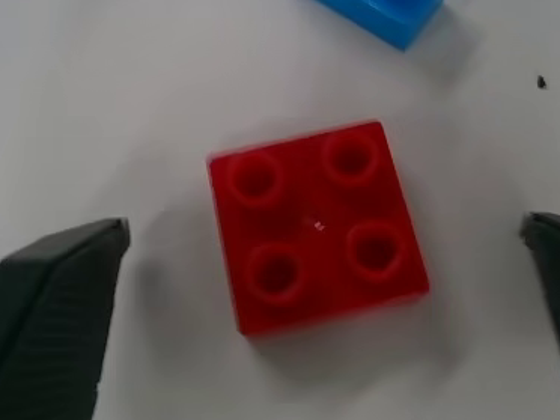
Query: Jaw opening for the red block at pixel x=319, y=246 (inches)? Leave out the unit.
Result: 1.3
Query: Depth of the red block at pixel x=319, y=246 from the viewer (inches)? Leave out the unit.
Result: 4.0
